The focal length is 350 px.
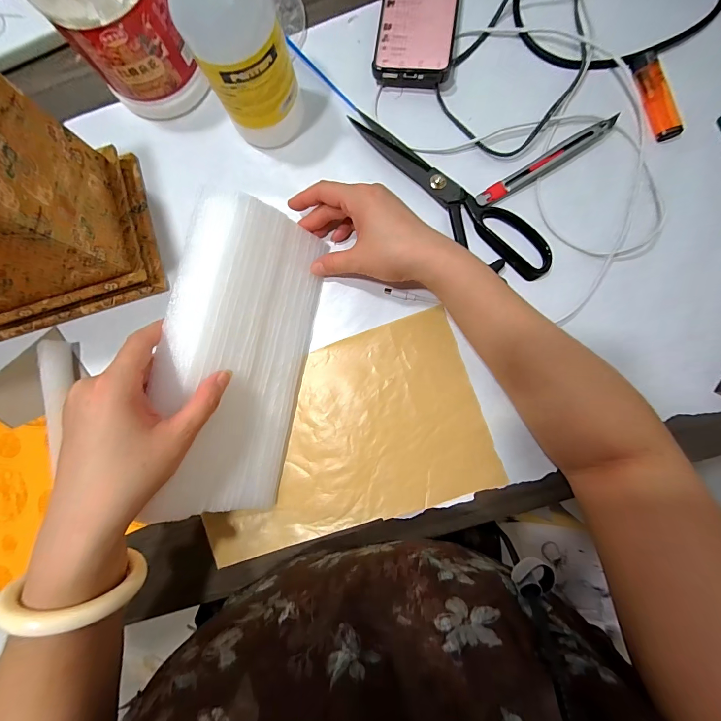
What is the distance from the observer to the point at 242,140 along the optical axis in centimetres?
37.7

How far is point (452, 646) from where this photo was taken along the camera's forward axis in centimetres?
18.2

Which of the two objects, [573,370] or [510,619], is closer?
[510,619]

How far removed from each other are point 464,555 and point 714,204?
0.398m

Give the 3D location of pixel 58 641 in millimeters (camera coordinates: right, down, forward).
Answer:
(-186, 174, 216)

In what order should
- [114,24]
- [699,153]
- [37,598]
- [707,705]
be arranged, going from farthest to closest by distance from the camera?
[699,153] → [114,24] → [37,598] → [707,705]

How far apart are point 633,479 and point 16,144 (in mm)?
497

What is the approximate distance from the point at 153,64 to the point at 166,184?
102 mm

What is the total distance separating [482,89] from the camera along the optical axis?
357 mm

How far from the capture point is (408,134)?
35.6cm

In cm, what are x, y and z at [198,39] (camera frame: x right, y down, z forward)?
(-12.0, -23.7, 25.7)

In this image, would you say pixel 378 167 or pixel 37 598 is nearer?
pixel 37 598

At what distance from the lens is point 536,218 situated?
0.345 m

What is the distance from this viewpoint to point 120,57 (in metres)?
0.309

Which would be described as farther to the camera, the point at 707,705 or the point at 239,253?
the point at 239,253

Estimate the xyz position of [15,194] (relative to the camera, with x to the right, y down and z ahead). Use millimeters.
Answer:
(-237, -114, 239)

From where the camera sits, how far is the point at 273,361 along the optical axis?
1.072ft

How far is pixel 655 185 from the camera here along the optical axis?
34.3 cm

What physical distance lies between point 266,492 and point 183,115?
414 millimetres

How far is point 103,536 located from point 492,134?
1.494ft

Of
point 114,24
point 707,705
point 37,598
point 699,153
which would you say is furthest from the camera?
point 699,153

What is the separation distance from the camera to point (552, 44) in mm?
353

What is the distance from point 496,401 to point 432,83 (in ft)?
1.061
